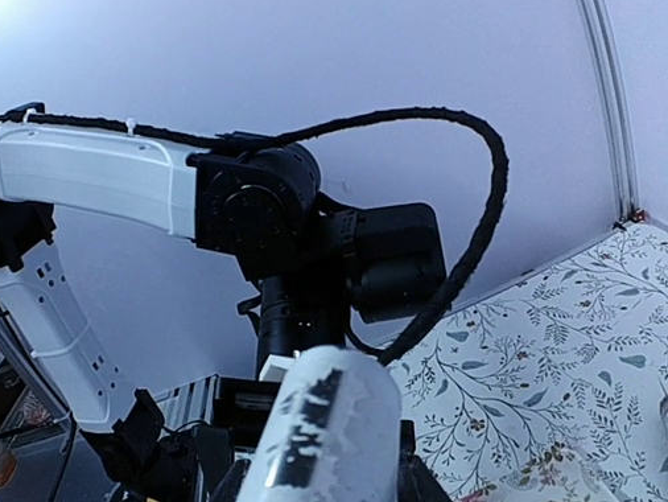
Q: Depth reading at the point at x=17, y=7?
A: 0.42 m
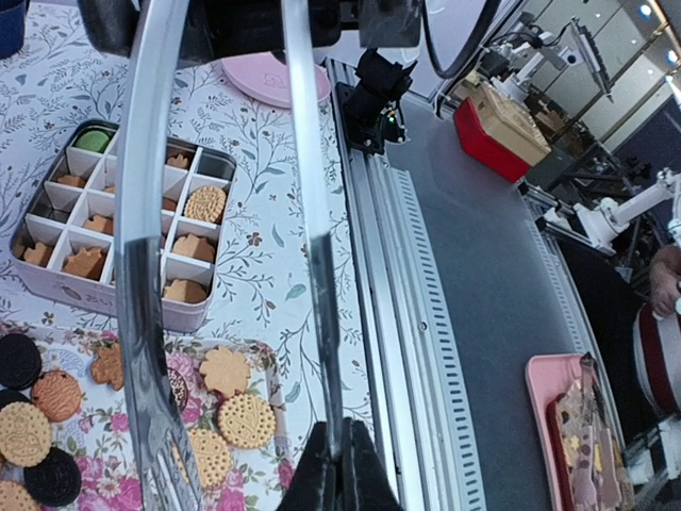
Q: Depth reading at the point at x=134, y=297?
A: 0.07 m
